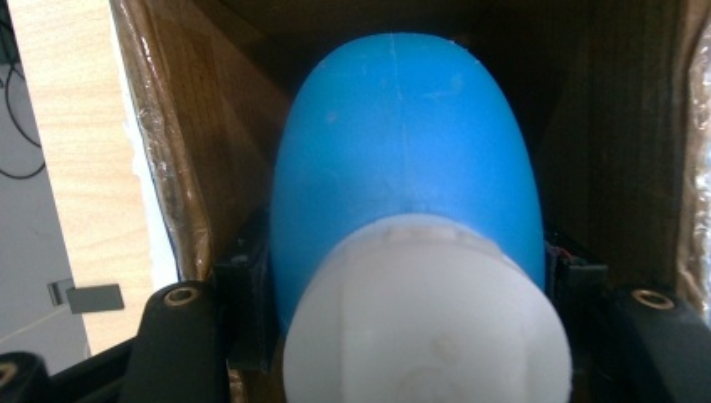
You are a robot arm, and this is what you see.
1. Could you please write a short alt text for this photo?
A gripper's black fingers sit on either side of a smooth container inside a cardboard box.
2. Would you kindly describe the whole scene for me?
A blue container with a rounded white cap is seen from above, between the black fingers of a gripper. It is inside an open cardboard box whose edges are covered with shiny tape. To the left there is a light wooden surface, with a grey floor and a dark cable beyond it.
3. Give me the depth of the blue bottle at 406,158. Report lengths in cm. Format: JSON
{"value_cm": 7.2}
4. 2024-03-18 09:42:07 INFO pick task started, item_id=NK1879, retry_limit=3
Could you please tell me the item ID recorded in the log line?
NK1879
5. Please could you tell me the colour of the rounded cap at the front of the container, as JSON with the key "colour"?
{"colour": "white"}
